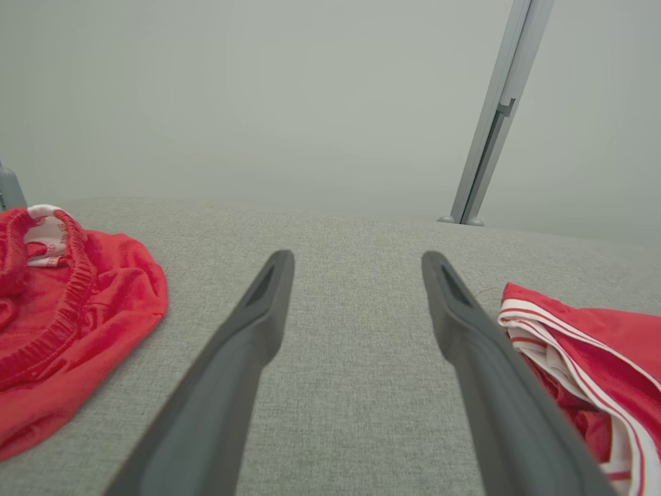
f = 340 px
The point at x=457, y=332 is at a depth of 2.9 in.
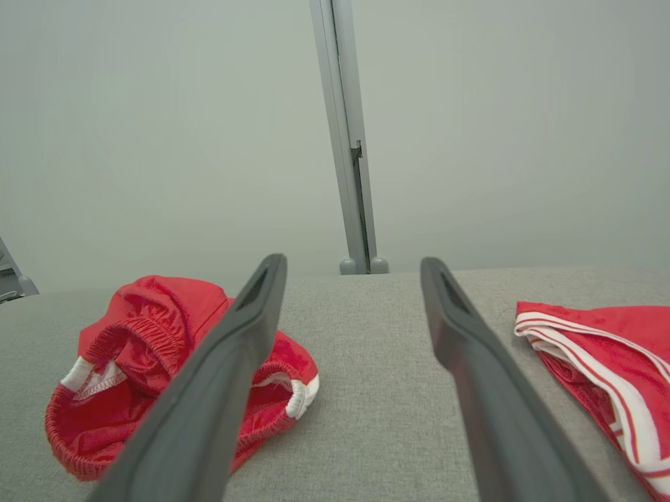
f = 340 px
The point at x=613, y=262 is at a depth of 25.3 in.
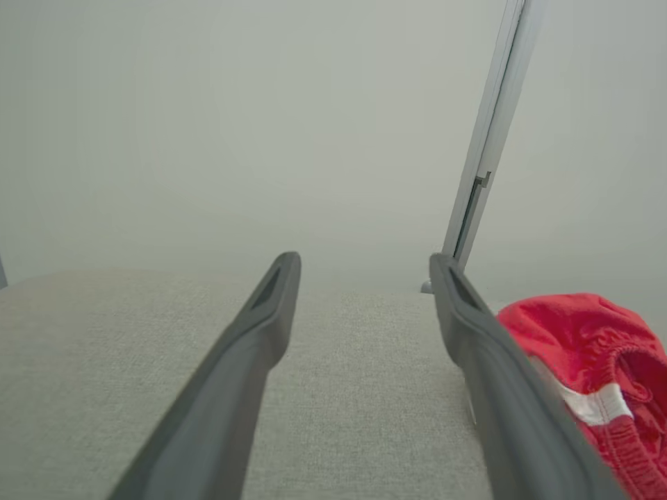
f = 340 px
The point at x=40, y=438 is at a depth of 9.3 in.
